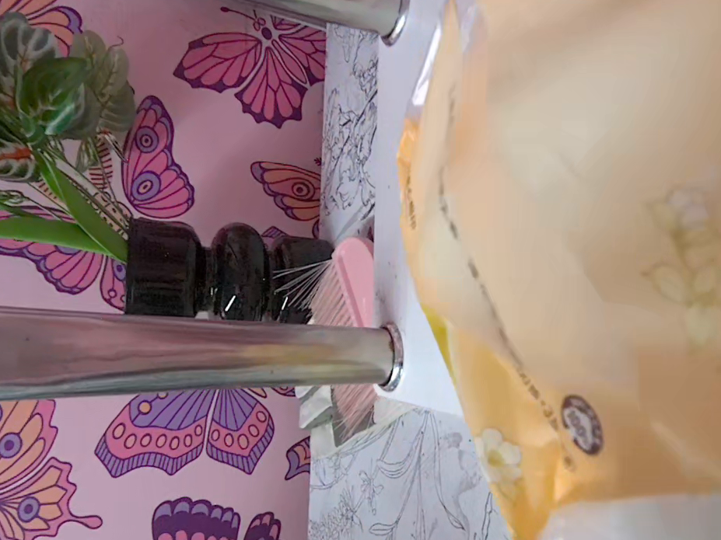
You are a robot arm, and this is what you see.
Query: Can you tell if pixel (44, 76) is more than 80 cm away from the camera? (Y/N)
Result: N
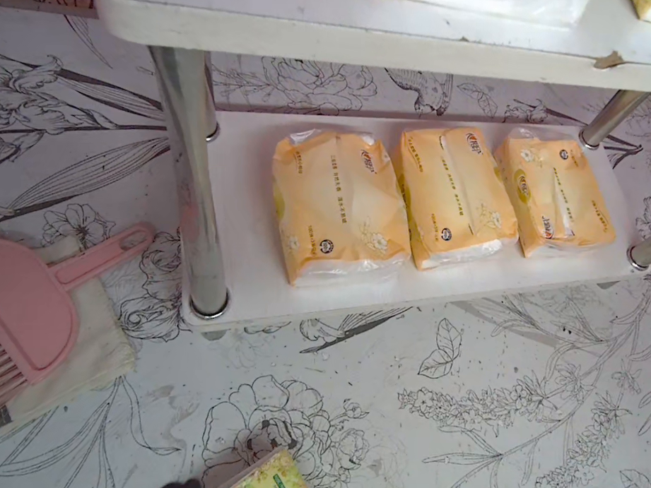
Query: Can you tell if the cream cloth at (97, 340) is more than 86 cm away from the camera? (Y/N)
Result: N
